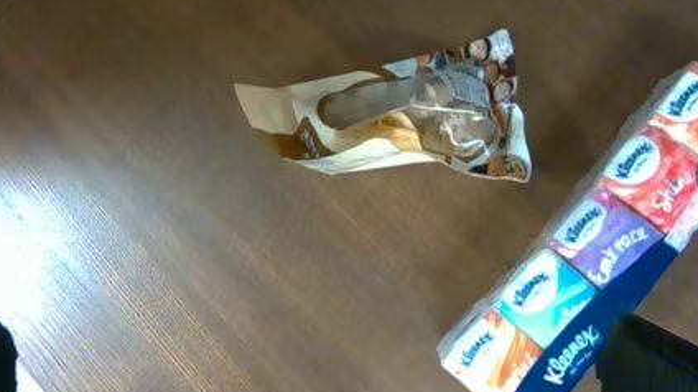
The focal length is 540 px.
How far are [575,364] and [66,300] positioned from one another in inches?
15.62

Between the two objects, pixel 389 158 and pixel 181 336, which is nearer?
pixel 389 158

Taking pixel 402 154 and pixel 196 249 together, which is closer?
pixel 402 154

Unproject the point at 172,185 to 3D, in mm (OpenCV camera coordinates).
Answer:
(-149, -9, 447)

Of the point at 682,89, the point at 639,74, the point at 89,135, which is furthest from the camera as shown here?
the point at 89,135

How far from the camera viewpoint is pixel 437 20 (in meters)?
0.434

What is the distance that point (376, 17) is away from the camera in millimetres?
439

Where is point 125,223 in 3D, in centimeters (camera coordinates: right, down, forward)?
(-18.9, 2.3, 44.9)

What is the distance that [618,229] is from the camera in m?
0.355

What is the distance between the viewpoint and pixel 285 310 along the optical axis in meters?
0.433

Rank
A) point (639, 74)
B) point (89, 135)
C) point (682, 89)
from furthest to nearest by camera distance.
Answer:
point (89, 135) > point (639, 74) > point (682, 89)

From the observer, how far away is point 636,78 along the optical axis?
0.418 m

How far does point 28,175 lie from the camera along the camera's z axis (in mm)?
459

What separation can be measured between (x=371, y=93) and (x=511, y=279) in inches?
6.86

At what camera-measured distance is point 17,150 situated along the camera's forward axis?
46.2 cm

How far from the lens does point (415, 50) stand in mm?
434

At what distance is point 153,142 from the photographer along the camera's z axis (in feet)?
1.478

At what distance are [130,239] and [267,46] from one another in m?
0.200

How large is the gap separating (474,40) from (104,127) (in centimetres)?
32.3

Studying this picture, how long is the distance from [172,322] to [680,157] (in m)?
0.394

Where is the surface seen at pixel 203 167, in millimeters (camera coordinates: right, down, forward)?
(-123, -24, 445)

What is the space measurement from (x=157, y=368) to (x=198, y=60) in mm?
259
